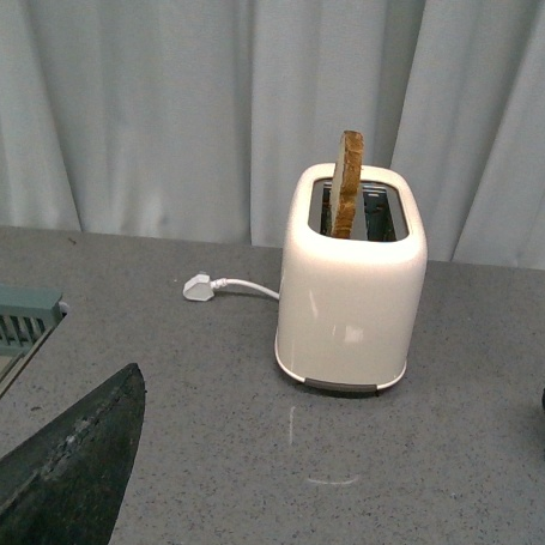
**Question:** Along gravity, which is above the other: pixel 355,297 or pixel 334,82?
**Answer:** Pixel 334,82.

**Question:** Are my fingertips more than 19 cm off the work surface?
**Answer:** Yes.

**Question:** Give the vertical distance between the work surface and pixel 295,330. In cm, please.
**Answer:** About 7.3 cm.

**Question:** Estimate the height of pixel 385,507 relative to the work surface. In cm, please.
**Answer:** About 0.0 cm.

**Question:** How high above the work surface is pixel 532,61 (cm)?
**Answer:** About 28.4 cm.

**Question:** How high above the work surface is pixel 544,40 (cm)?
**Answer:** About 30.6 cm.

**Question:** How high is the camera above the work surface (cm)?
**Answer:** About 35.1 cm.

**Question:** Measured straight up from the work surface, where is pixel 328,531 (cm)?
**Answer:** About 0.0 cm.

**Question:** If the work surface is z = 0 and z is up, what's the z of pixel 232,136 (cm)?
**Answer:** About 16.3 cm.

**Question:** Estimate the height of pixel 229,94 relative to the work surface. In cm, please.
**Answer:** About 21.8 cm.

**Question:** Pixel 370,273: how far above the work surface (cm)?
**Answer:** About 14.5 cm.

